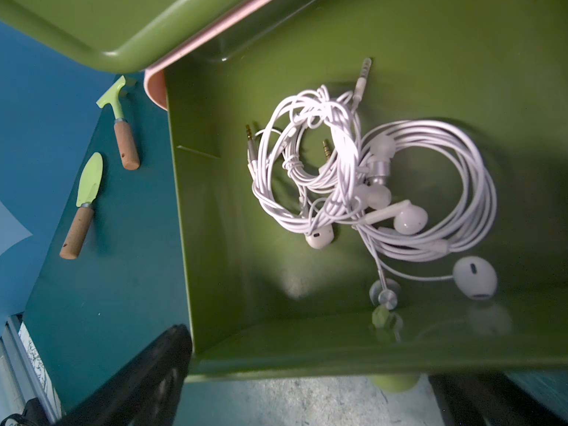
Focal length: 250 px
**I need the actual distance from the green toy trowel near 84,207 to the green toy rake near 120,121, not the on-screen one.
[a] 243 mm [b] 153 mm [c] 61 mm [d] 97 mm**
b

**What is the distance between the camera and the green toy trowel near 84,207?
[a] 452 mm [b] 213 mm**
a

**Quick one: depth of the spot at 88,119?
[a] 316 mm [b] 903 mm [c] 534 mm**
c

